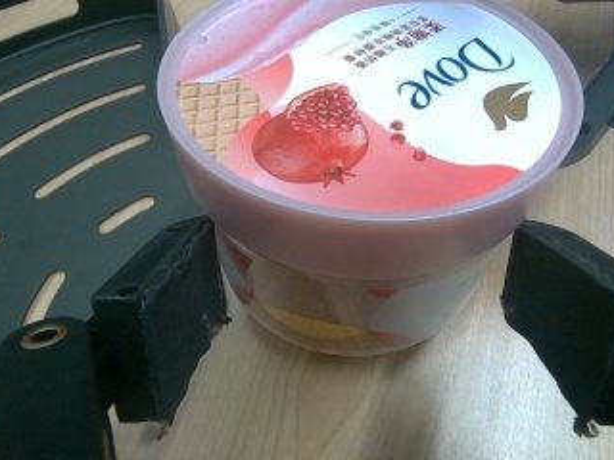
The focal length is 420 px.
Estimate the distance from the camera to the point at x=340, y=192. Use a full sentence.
From the lens, the point at x=340, y=192 is about 0.072 m away.
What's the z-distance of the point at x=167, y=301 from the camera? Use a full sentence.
From the lens, the point at x=167, y=301 is about 0.073 m away.
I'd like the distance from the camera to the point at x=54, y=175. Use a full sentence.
The depth of the point at x=54, y=175 is 0.199 m.
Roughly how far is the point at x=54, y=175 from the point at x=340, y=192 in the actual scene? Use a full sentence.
The 3D distance between the point at x=54, y=175 and the point at x=340, y=192 comes to 0.178 m.
